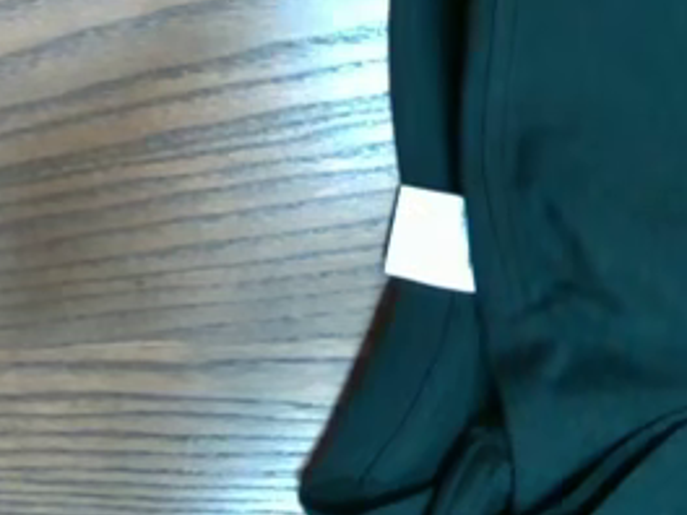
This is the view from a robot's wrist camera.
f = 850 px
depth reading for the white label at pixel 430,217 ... 24.2 centimetres
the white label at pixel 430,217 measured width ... 2.1 centimetres
